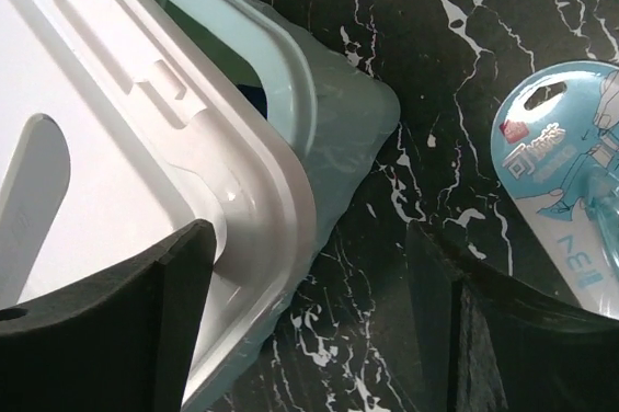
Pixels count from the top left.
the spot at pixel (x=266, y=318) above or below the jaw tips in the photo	Below
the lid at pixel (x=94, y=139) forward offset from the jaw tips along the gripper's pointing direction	0.043 m
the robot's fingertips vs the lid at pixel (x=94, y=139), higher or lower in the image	Lower
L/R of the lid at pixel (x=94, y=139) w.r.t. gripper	Left
